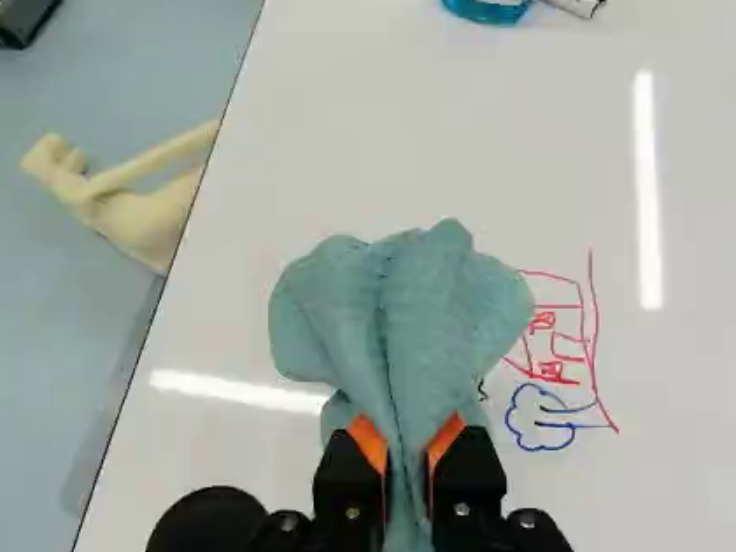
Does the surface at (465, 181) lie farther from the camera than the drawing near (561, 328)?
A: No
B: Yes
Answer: B
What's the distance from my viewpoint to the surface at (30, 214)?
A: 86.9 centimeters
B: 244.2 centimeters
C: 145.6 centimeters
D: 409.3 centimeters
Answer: C
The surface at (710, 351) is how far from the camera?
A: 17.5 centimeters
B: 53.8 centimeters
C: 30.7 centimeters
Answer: C
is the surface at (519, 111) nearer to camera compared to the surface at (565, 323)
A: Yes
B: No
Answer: B
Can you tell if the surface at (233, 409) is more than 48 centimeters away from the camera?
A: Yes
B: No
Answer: B
